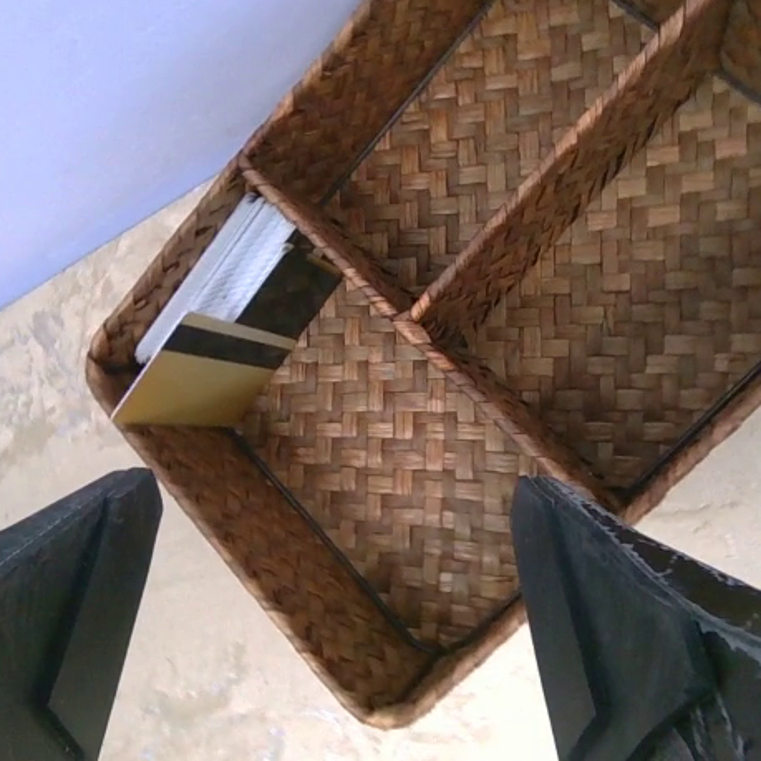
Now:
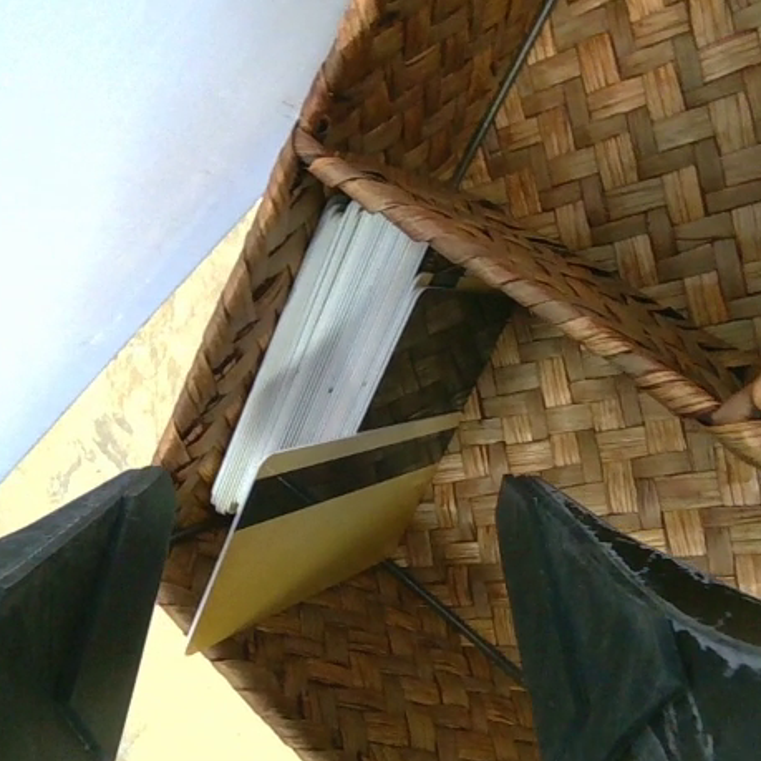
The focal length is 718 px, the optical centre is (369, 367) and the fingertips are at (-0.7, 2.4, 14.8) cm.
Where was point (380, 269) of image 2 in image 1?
[266, 236]
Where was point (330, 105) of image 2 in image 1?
[260, 145]
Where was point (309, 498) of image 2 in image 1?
[201, 351]
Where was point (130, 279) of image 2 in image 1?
[92, 217]
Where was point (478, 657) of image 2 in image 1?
[274, 491]
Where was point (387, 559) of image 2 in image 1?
[230, 427]
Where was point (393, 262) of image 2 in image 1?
[275, 233]
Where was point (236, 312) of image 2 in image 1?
[184, 240]
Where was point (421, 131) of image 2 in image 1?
[306, 171]
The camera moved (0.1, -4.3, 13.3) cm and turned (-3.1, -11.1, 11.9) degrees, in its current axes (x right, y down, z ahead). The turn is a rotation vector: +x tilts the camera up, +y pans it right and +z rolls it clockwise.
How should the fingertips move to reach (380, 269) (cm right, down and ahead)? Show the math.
Match in image 1: (266, 236)
Lens distortion: small
With the camera's turn undone = (266, 236) rotated by (3.1, 11.1, -11.9) degrees = (376, 207)
Shift in y = 207 − 269 = -62 px
Pixels from centre = 207 − 367 = -160 px
Depth = (focal length × move down − pixels from centre × move ahead) ÷ shift = (718 × (-4.3) − (-160) × 13.3) ÷ (-62) = (-3087.4 − (-2128)) ÷ (-62) = -959.4 ÷ (-62) = 15.5 cm
Right of the camera = (x − centre x) × depth ÷ focal length = (380 − 369) × 15.5 ÷ 718 = 0.2 cm
Down from the camera = (y − centre y) × depth ÷ focal length = (269 − 367) × 15.5 ÷ 718 = -2.1 cm
From the fingertips = (right, down, depth) − fingertips = (0.2, -2.1, 15.5) − (-0.7, 2.4, 14.8) = (0.9, -4.5, 0.7) cm
Between the fingers? no
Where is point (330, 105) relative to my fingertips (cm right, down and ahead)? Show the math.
Match in image 1: (260, 145)
Lens distortion: small
With the camera's turn undone = (260, 145) rotated by (3.1, 11.1, -11.9) degrees = (351, 119)
Shift in x = 351 − 330 = 21 px
Pixels from centre = 351 − 369 = -18 px
Depth = (focal length × move right − pixels from centre × move ahead) ÷ shift = (718 × 0.1 − (-18) × 13.3) ÷ 21 = (71.8 − (-239.4)) ÷ 21 = 311.2 ÷ 21 = 14.8 cm
Right of the camera = (x − centre x) × depth ÷ focal length = (330 − 369) × 14.8 ÷ 718 = -0.8 cm
Down from the camera = (y − centre y) × depth ÷ focal length = (105 − 367) × 14.8 ÷ 718 = -5.4 cm
From the fingertips = (right, down, depth) − fingertips = (-0.8, -5.4, 14.8) − (-0.7, 2.4, 14.8) = (-0.1, -7.8, 0.0) cm
Between the fingers? no
